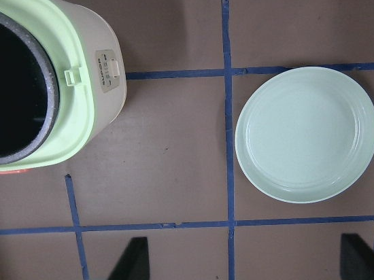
end effector approach distance the cooker at 82,120: 14 centimeters
the cooker at 82,120 left/right from fingers: 14 centimeters left
Cam view up-or-down from the gripper's centerline for the cooker at 82,120: up
